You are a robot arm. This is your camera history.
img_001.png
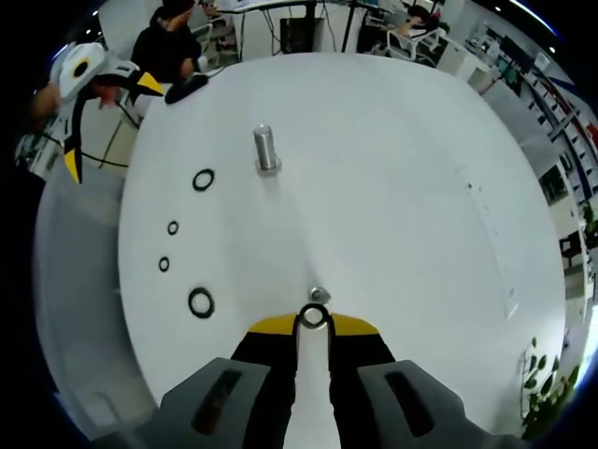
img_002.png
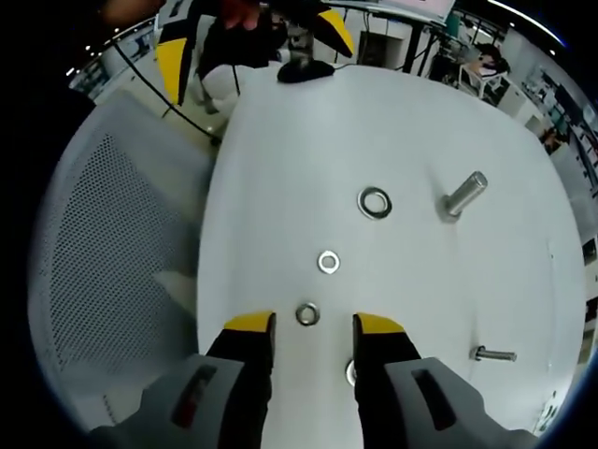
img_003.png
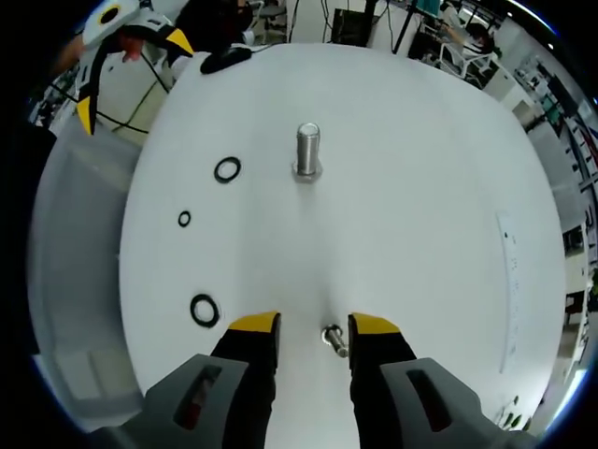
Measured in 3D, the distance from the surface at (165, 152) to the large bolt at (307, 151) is 21.3 centimetres.
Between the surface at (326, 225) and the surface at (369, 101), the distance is 21.6 centimetres.
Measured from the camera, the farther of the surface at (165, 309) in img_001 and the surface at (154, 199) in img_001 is the surface at (154, 199) in img_001.
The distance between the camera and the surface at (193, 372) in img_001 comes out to 15.6 centimetres.
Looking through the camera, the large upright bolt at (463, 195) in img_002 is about 14.1 centimetres away.
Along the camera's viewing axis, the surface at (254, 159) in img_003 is 21.3 centimetres out.
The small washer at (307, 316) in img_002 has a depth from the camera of 14.6 centimetres.
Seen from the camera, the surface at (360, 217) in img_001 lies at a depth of 22.7 centimetres.
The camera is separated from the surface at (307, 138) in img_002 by 21.9 centimetres.
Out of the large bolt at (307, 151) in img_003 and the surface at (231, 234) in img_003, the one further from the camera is the surface at (231, 234) in img_003.
